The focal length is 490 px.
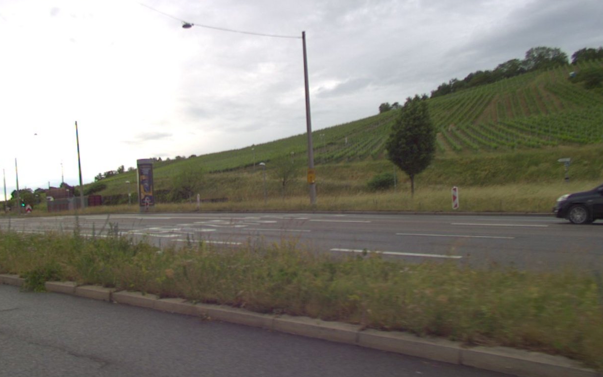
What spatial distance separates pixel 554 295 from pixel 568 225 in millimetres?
11741

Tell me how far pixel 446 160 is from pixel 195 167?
30.0 m

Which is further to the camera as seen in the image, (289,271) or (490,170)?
(490,170)

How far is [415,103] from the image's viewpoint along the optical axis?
37.1 meters

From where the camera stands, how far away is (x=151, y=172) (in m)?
44.2

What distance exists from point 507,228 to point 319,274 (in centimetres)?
1032

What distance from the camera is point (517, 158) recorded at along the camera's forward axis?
56.0 meters

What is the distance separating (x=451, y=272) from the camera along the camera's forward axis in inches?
290

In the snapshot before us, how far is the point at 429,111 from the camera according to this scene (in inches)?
1431

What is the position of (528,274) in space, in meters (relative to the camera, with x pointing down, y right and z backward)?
(1.12, 3.01, -7.09)

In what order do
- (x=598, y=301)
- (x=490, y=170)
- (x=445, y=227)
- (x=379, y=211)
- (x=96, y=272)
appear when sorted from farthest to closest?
(x=490, y=170), (x=379, y=211), (x=445, y=227), (x=96, y=272), (x=598, y=301)

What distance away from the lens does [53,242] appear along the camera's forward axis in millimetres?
11283

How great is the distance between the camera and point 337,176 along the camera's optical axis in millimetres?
68031

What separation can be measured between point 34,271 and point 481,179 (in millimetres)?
51637

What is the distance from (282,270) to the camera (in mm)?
7707

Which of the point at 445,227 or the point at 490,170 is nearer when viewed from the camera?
the point at 445,227

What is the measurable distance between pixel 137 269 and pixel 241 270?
5.39 feet

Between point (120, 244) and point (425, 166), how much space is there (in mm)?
29309

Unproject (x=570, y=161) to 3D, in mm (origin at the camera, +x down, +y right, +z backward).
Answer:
(-2204, 22953, -46557)

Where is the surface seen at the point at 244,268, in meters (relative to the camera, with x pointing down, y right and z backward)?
(1.25, -0.92, -7.86)

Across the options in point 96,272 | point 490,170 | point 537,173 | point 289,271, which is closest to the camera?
point 289,271

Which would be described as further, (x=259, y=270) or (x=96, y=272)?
(x=96, y=272)

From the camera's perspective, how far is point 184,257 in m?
8.89
